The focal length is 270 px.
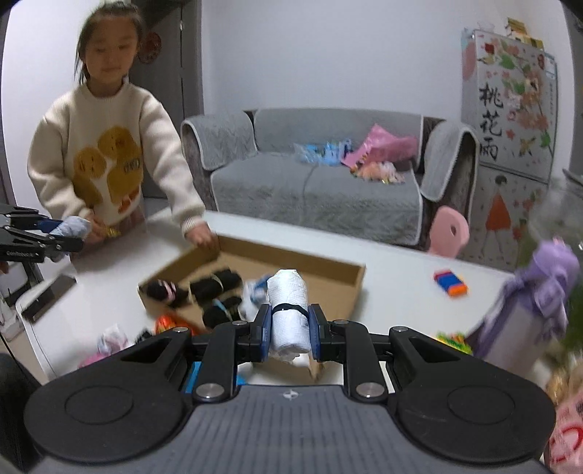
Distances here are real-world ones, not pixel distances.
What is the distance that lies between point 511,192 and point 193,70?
2375 millimetres

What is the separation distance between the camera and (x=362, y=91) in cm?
150.3

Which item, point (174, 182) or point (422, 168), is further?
point (422, 168)

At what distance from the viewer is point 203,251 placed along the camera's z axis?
1.723 feet

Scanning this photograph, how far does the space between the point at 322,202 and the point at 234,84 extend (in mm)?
1351

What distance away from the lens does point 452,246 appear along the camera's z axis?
0.725 m

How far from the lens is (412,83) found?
1343mm

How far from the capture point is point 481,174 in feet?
3.388

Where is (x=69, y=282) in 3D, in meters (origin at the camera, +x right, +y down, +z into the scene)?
(-0.496, 0.073, 0.455)

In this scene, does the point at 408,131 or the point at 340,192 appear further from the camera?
the point at 408,131

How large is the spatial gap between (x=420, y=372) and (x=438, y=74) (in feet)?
6.080

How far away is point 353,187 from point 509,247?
0.926 meters

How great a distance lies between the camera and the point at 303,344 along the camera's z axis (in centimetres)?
11.7

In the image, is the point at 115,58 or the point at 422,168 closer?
the point at 115,58

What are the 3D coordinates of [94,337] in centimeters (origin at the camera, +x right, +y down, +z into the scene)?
(-32.6, 14.5, 34.5)

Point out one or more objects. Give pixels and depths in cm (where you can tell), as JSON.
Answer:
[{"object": "dark phone", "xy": [47, 295]}, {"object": "shallow cardboard box", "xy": [328, 282], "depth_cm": 47.2}]

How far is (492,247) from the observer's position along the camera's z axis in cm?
115.3

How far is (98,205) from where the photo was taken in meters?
0.530
